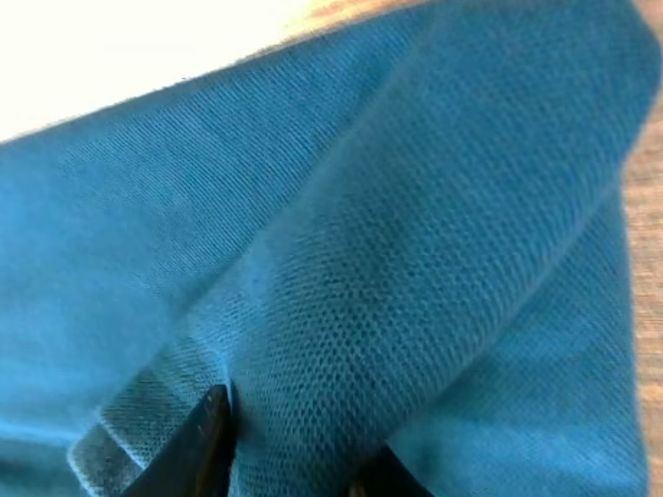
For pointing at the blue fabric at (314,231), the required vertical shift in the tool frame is up.
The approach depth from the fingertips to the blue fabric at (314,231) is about 0.010 meters.
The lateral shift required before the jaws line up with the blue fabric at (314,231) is 0.006 meters to the right.
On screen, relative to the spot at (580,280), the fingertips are lower.
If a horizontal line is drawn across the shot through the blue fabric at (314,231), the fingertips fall below it.
